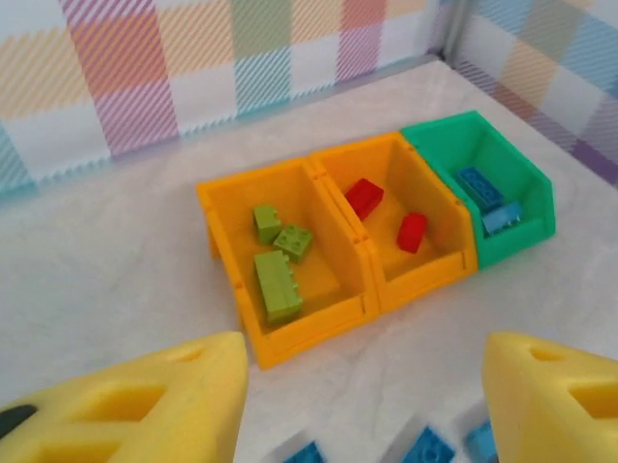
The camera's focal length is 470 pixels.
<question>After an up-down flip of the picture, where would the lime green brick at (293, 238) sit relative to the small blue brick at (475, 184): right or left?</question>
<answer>left</answer>
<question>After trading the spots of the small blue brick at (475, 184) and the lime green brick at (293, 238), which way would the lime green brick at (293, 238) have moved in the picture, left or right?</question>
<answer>right</answer>
